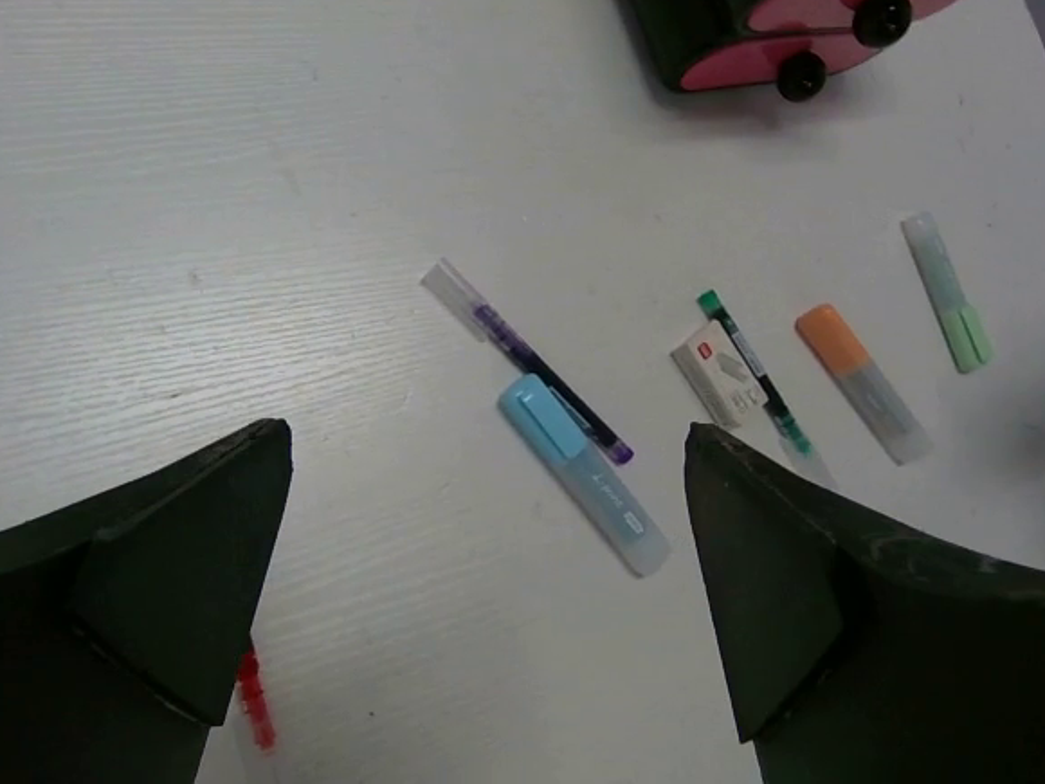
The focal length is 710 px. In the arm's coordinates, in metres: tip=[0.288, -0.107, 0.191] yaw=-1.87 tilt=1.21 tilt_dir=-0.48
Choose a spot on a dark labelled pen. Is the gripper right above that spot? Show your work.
Dark labelled pen: pixel (444, 280)
Spot straight below the gripper: (320, 503)
Gap right in the picture ~ 0.052 m
Gap up in the picture ~ 0.111 m
Picture right, in the arm's axes = (cos(yaw), sin(yaw)) = (cos(-1.87), sin(-1.87)) = (-0.295, -0.956)
Picture up, in the arm's axes = (-sin(yaw), cos(yaw)) = (0.956, -0.295)
Move = gap right * picture right + gap up * picture up = 0.052 * (-0.295, -0.956) + 0.111 * (0.956, -0.295) = (0.091, -0.082) m
Target = tip + move = (0.288, -0.107) + (0.091, -0.082) = (0.379, -0.189) m
Length of the move = sqrt(0.091**2 + (-0.082)**2) = 0.122 m
Lined up (within 0.02 m)? 0.122 >= 0.02, so no
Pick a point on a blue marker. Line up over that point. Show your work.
Blue marker: pixel (528, 404)
Spot straight below the gripper: (320, 503)
Gap right in the picture ~ 0.092 m
Gap up in the picture ~ 0.049 m
Picture right, in the arm's axes = (cos(yaw), sin(yaw)) = (cos(-1.87), sin(-1.87)) = (-0.295, -0.956)
Picture up, in the arm's axes = (-sin(yaw), cos(yaw)) = (0.956, -0.295)
Move = gap right * picture right + gap up * picture up = 0.092 * (-0.295, -0.956) + 0.049 * (0.956, -0.295) = (0.020, -0.102) m
Target = tip + move = (0.288, -0.107) + (0.020, -0.102) = (0.308, -0.209) m
Length of the move = sqrt(0.020**2 + (-0.102)**2) = 0.104 m
Lined up before moving (within 0.02 m)? 0.104 >= 0.02, so no
